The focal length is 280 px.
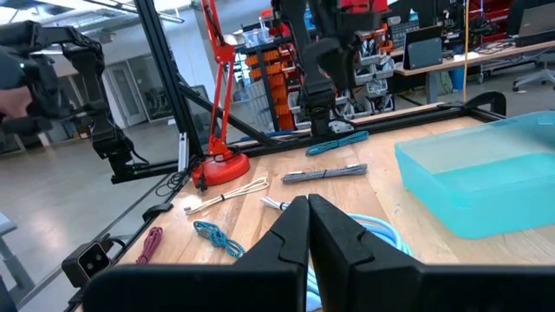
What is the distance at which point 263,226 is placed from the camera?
44.5 centimetres

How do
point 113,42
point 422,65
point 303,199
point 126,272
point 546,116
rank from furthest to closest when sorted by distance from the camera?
point 113,42 → point 422,65 → point 546,116 → point 303,199 → point 126,272

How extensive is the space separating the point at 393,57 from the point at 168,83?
207.7 centimetres

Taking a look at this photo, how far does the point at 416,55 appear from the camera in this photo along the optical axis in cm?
210.9

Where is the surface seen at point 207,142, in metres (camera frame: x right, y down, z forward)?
(-0.194, -0.043, 0.782)

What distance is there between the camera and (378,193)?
0.458 m

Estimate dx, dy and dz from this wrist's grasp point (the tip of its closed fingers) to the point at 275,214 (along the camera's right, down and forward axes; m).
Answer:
(-0.014, 0.076, 0.361)

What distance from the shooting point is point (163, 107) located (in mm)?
5046

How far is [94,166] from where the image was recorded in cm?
481.9

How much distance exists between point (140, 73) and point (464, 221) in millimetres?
5502

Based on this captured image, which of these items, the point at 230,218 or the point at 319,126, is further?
the point at 319,126

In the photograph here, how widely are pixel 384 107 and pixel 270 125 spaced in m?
1.239

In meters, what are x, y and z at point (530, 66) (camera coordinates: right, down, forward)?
(3.613, -1.310, 3.971)

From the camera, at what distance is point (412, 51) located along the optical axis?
6.898ft

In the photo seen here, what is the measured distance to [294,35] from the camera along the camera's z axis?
71.4cm

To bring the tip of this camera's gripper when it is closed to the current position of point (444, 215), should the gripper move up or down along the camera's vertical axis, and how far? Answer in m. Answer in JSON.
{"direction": "down", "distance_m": 0.052}

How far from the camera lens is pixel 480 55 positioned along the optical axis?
202.1 cm

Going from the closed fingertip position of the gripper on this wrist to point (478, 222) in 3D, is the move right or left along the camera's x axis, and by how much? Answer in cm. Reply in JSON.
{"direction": "right", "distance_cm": 21.0}

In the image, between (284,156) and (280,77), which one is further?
(280,77)

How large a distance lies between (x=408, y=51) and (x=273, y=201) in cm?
211.5

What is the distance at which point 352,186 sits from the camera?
50.0 centimetres

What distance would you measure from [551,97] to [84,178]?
6.172 metres

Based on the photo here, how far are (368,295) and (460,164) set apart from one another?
50.1 centimetres

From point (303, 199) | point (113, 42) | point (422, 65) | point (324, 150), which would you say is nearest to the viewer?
point (303, 199)

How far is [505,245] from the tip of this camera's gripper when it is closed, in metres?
0.311

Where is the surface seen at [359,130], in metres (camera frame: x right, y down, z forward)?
(0.216, -0.072, 0.738)

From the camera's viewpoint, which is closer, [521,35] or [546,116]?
[546,116]
